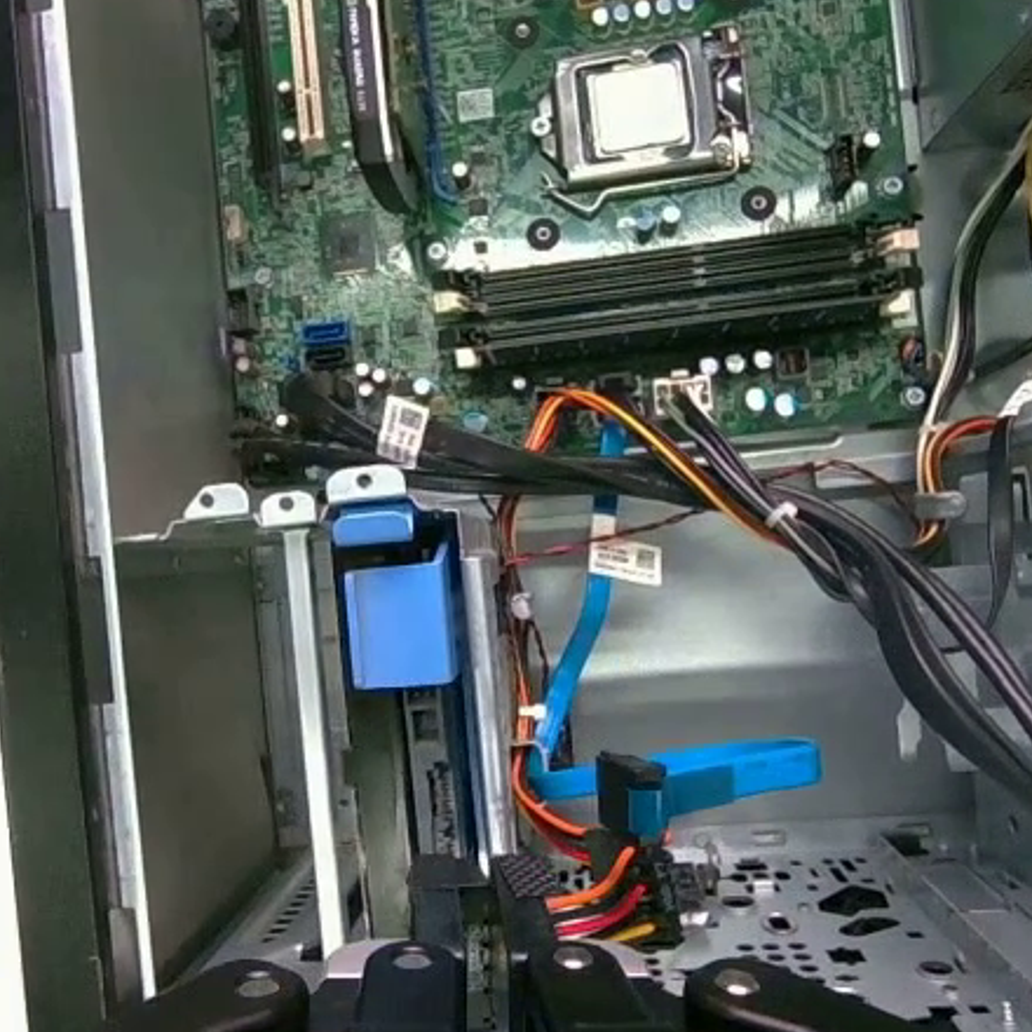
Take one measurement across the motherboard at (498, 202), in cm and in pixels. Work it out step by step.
Actual span ≈ 25.2 cm
Edges: (221, 202), (913, 202)
Span in the image = 913 - 221 = 692 px
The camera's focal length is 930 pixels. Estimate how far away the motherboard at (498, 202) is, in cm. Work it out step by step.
Distance from the camera = focal length * actual span / span in the image = 930 * 25.2 / 692 = 33.9 cm
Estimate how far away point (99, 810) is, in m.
0.20
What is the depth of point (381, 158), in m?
0.28
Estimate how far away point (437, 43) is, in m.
0.35
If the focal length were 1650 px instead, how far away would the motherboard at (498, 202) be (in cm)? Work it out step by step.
Distance from the camera = focal length * actual span / span in the image = 1650 * 25.2 / 692 = 60.1 cm
